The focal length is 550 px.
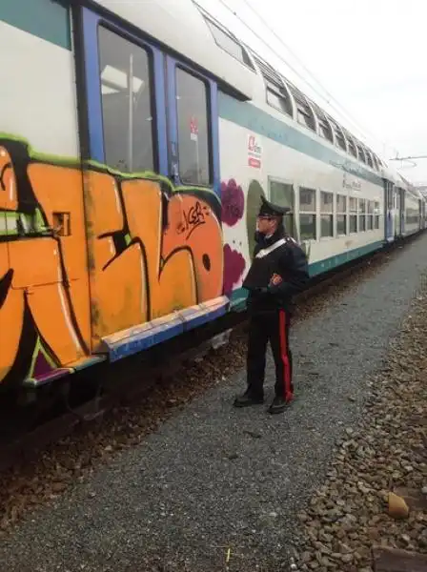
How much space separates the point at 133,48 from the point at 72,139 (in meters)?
1.03

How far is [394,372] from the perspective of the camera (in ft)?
18.5

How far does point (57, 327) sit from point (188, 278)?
5.40ft

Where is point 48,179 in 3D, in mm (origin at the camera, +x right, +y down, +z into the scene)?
(-948, -609, 3162)

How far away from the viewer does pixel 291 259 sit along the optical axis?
441 centimetres

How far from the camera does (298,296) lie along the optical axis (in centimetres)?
1000

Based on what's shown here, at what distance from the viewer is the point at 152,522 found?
293 cm

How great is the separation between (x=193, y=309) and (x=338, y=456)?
1.74 m

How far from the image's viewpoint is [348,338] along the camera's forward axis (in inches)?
274

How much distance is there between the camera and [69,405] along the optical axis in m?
3.87

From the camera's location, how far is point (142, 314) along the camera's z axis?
4.04m

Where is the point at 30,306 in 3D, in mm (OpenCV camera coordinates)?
(-1011, 113, 3053)

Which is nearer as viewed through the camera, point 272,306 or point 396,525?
point 396,525

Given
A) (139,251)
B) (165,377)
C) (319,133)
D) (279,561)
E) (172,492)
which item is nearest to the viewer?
(279,561)

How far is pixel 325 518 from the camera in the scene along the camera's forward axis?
2.97m

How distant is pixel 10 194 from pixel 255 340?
249 centimetres

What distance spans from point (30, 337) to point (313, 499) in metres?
1.84

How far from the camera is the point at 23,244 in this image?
2.98 m

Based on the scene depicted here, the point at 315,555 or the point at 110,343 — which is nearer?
the point at 315,555

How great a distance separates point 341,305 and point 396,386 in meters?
4.32

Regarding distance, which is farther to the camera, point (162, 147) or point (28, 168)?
point (162, 147)

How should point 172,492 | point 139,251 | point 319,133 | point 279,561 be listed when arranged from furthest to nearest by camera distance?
1. point 319,133
2. point 139,251
3. point 172,492
4. point 279,561

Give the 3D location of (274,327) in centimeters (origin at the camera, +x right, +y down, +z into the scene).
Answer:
(51, 34, 459)
